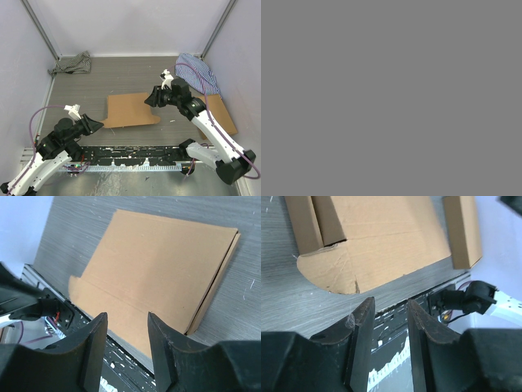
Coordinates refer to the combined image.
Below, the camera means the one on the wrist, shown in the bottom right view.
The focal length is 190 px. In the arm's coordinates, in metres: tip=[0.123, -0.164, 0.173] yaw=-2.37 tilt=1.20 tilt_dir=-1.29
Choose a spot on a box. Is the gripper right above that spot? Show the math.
Box: at (373, 217)
Where the gripper would land: (297, 296)
Gap right in the image ≈ 0.045 m
Gap up in the image ≈ 0.102 m
Image right, in the arm's axes = (cos(yaw), sin(yaw)) = (cos(-2.37), sin(-2.37)) = (-0.717, -0.697)
Image up, in the arm's axes = (-sin(yaw), cos(yaw)) = (0.697, -0.717)
Move = gap right × image right + gap up × image up = 0.045 × (-0.717, -0.697) + 0.102 × (0.697, -0.717) = (0.039, -0.104) m
New position = tip + move = (0.123, -0.164) + (0.039, -0.104) = (0.162, -0.268) m
Distance to move = √(0.039² + (-0.104)²) = 0.111 m
Lined up (within 0.02 m)? 0.111 ≥ 0.02, so no
